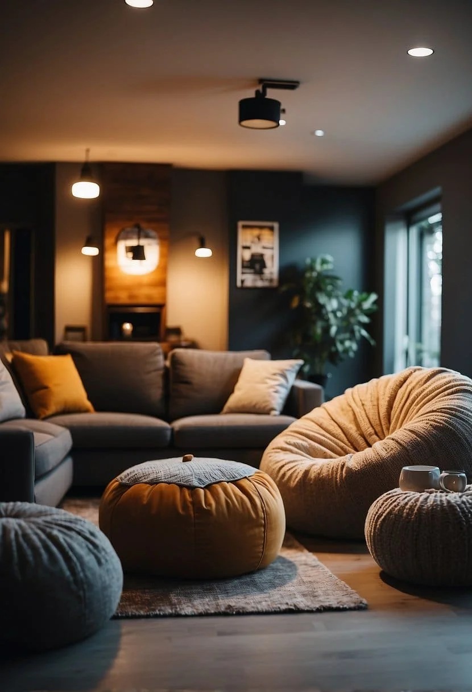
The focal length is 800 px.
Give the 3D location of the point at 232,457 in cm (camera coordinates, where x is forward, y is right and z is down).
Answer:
(504, -2, 70)

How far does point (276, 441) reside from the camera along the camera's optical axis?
437 cm

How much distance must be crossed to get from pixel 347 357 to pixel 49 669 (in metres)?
6.46

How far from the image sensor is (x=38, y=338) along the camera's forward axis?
319 inches

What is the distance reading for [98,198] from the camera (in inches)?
309

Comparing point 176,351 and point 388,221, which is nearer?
point 176,351

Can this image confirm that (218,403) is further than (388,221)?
No

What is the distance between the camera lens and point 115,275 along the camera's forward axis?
7.72 metres

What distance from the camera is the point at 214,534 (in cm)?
311

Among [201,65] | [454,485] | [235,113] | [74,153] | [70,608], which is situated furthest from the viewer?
[74,153]

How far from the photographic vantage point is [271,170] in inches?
316

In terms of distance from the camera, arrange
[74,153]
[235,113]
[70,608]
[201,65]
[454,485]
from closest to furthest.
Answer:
[70,608], [454,485], [201,65], [235,113], [74,153]

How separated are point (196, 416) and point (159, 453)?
43 cm

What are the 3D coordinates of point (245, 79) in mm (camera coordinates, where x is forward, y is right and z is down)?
(5145, 64, -1709)

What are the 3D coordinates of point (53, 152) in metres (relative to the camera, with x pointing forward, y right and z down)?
(7.33, -1.67, -1.77)

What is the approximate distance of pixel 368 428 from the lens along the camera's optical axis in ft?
14.0

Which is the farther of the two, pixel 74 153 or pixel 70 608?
pixel 74 153

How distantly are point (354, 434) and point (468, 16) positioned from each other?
2.24 meters

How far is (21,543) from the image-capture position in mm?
2445

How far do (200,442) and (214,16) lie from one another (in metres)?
2.46

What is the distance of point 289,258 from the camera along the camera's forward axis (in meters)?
8.26

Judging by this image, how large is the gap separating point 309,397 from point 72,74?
257 centimetres

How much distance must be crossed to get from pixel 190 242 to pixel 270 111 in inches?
121
